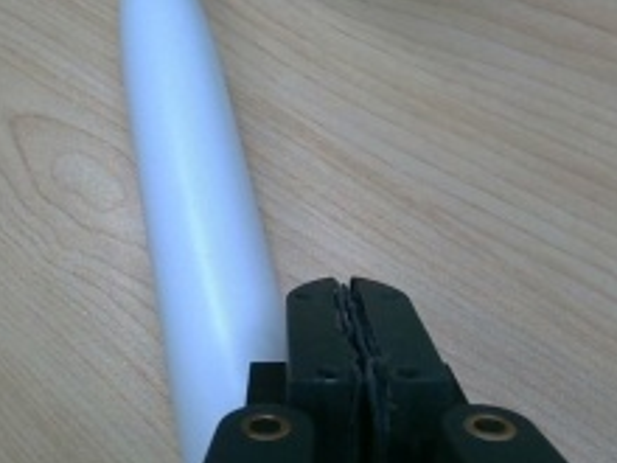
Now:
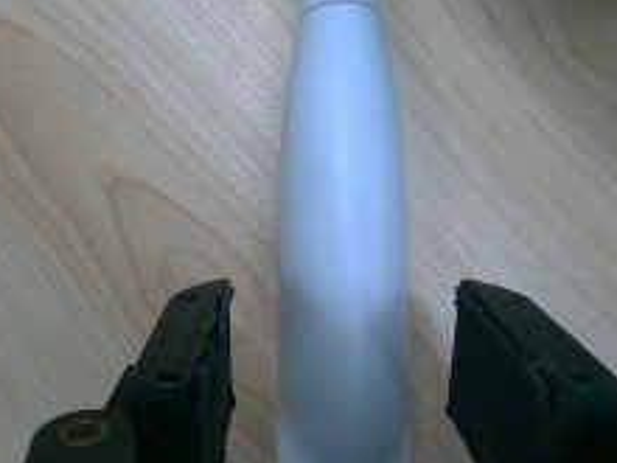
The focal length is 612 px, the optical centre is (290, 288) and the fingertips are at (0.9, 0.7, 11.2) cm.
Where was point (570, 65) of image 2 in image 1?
out of view
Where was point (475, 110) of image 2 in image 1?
[285, 27]
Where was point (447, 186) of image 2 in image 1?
[271, 73]
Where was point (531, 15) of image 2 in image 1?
out of view
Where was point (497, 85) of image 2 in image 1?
[298, 10]
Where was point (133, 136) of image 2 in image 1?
[28, 86]
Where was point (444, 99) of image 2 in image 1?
[261, 25]
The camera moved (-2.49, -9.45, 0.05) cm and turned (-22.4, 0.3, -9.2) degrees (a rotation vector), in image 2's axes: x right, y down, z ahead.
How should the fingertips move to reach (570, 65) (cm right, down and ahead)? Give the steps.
In image 1: out of view, so can't triangulate
Estimated depth ≈ 12.9 cm
Right of the camera = (x − centre x) × depth / focal length = (570 − 290) × 12.9 / 612 = 5.9 cm
Down from the camera = (y − centre y) × depth / focal length = (65 − 288) × 12.9 / 612 = -4.7 cm
From the fingertips = (right, down, depth) − fingertips = (5.9, -4.7, 12.9) − (0.9, 0.7, 11.2) = (5.0, -5.4, 1.7) cm
If I closed now, would that point be between the fingertips? no
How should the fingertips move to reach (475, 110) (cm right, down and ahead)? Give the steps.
In image 1: (285, 27)
Lens distortion: small
Corrected for the turn = (285, 27) rotated by (22.4, -0.3, 9.2) degrees = (358, -330)
Parallax in y = -330 − 110 = -440 px
Pixels from centre = -330 − 288 = -618 px
Depth = (focal length × move down − pixels from centre × move ahead) / parallax = (612 × (-9.45) − (-618) × 0.05) / (-440) = (-5783.4 − (-30.9)) / (-440) = -5752.5 / (-440) = 13.1 cm
Right of the camera = (x − centre x) × depth / focal length = (475 − 290) × 13.1 / 612 = 4.0 cm
Down from the camera = (y − centre y) × depth / focal length = (110 − 288) × 13.1 / 612 = -3.8 cm
From the fingertips = (right, down, depth) − fingertips = (4.0, -3.8, 13.1) − (0.9, 0.7, 11.2) = (3.1, -4.5, 1.9) cm
If I closed now, would that point be between the fingertips? no
